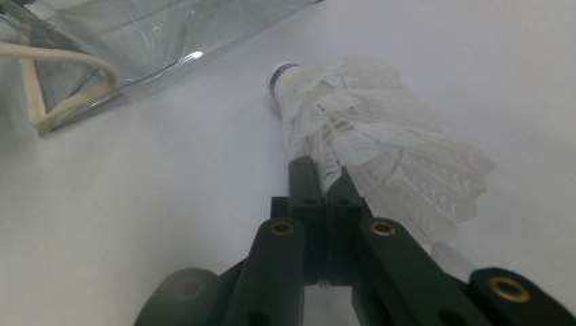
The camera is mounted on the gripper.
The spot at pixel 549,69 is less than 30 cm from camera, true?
yes
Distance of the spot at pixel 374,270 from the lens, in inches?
Roughly 2.4 in.
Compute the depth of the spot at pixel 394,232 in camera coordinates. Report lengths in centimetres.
It's roughly 6.9 cm from the lens.
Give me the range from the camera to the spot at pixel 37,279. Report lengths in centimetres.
Close to 14.7 cm.
